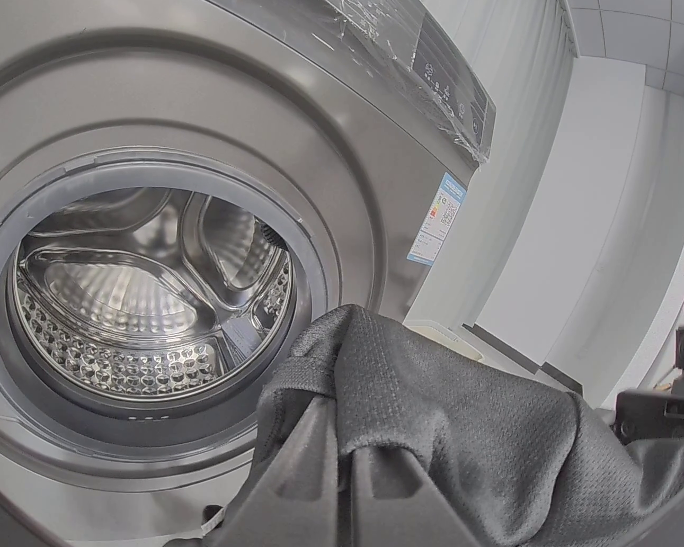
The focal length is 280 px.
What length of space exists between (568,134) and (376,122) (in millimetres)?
2680

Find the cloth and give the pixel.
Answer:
(488, 446)

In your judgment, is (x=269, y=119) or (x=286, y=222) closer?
(x=269, y=119)

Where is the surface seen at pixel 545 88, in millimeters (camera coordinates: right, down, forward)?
(1495, -1309, 1436)

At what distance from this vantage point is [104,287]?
381 millimetres

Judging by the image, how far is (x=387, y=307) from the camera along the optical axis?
34.9 centimetres

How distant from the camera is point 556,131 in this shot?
181.8 cm

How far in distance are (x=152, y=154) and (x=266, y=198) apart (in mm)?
84

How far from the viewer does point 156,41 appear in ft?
0.34

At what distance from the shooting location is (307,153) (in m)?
0.20

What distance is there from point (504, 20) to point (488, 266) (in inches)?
63.45

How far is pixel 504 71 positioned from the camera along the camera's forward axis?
1.07 m

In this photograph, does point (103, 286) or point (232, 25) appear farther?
point (103, 286)

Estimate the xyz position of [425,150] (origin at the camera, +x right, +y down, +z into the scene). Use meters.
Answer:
(0.086, -0.125, 0.257)

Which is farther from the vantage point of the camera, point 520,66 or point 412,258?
point 520,66

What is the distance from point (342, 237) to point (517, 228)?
2256mm

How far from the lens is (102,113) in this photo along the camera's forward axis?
11.2cm

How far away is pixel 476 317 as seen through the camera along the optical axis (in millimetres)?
2291
